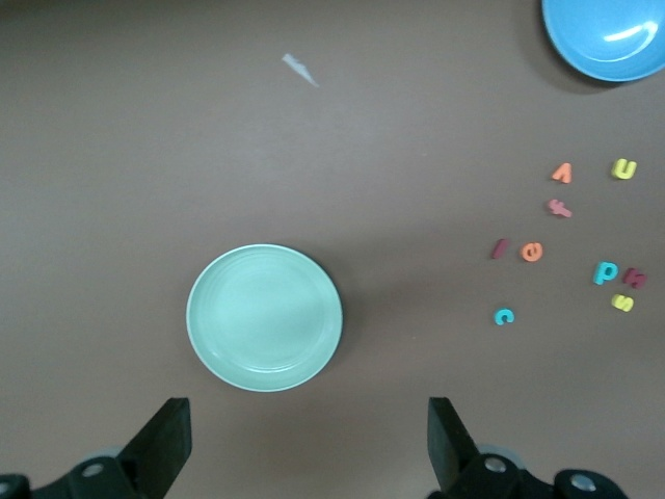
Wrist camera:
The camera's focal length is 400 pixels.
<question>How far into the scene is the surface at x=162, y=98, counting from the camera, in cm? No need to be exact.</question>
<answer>49</answer>
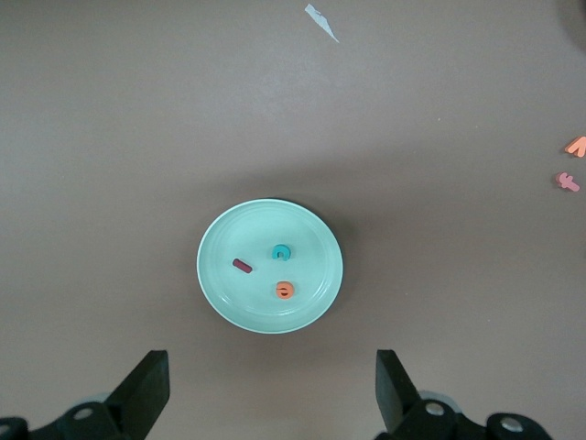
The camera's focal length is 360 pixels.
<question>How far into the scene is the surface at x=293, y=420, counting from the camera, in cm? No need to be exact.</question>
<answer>58</answer>
